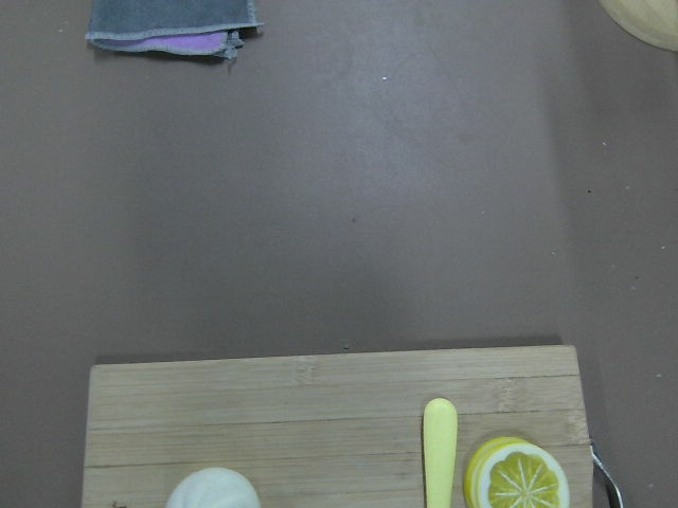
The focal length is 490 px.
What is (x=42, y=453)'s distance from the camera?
1.078 ft

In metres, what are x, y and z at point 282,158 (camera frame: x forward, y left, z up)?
(0.381, 0.045, 0.073)

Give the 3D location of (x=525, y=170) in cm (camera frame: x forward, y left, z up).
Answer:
(38.3, -14.5, 6.4)

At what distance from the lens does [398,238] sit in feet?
1.210

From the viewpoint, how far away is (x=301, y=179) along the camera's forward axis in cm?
37.8

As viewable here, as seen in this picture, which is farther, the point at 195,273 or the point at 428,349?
the point at 195,273

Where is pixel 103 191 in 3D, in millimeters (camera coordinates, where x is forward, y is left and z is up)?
(372, 180, 47)

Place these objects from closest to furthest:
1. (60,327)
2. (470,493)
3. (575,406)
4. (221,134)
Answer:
(470,493)
(575,406)
(60,327)
(221,134)

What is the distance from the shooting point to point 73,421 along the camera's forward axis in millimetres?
334

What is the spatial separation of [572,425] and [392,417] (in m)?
0.120

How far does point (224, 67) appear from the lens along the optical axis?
1.302 feet

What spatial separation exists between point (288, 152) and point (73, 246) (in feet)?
0.571

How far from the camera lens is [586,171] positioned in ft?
1.260

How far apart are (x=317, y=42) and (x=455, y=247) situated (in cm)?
20.2

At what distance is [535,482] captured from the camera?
0.301 m

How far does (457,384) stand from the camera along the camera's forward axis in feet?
1.078

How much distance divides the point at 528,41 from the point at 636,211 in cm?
16.4

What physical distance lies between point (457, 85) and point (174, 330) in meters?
0.291

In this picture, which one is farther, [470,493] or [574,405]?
[574,405]

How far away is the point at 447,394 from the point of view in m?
0.327

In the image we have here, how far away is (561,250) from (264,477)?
0.874 ft

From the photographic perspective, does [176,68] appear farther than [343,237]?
Yes

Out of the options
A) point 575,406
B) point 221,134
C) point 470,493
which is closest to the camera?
point 470,493
